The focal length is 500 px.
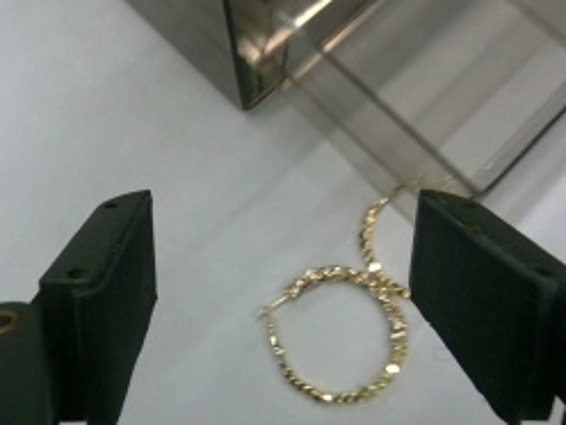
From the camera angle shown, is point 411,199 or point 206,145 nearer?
point 411,199

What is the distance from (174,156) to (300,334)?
7.9 centimetres

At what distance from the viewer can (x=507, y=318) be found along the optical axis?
7.9cm

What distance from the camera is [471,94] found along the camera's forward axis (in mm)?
190

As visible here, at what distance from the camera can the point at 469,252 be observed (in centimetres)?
8.7

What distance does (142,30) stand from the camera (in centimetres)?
20.2

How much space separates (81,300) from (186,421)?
0.109m

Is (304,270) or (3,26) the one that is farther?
(3,26)

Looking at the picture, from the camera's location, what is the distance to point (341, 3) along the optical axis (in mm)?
202

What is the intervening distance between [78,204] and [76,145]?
0.082 ft

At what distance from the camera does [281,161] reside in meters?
0.184

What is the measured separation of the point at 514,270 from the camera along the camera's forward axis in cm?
7.7

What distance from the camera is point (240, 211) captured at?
0.178 metres

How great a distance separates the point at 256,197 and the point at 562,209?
10.6cm

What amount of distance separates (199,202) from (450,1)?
0.428ft

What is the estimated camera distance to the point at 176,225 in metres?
0.177

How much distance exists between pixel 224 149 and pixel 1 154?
90mm

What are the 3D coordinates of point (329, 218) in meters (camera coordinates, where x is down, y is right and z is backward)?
(0.002, 0.016, -0.177)

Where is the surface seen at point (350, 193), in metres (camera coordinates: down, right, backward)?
(-0.007, 0.024, -0.180)

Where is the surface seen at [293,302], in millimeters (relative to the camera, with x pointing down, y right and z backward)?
(30, 3, -169)
